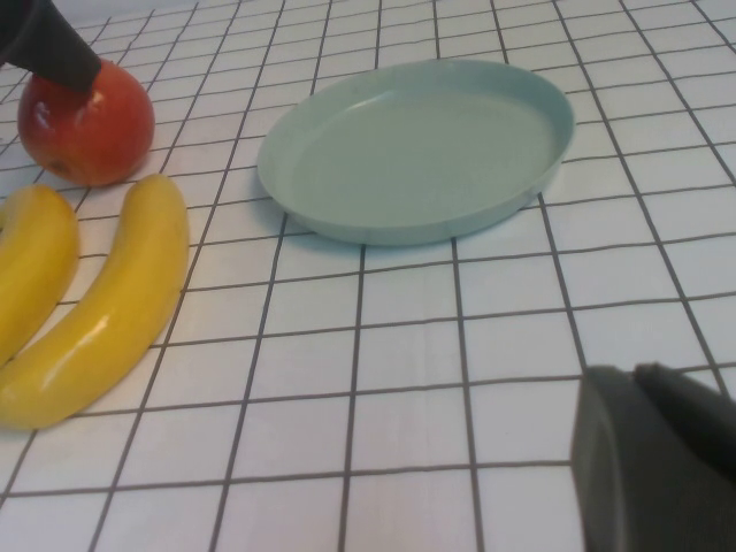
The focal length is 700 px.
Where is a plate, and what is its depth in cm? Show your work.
Pixel: (422, 152)
Opposite edges: (261, 179), (574, 127)
Size in pixels = √((574 − 261)² + (179 − 127)²) = 317 px
Real size ≈ 20.6 cm
Distance from the camera = focal length × real size / size in pixels = 700 × 20.6 / 317 = 45.5 cm
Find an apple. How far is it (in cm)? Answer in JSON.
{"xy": [93, 137], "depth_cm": 48.8}
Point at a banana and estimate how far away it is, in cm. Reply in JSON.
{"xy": [100, 339], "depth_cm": 34.2}
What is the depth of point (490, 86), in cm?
53.2
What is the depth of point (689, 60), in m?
0.526
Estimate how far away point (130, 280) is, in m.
0.369
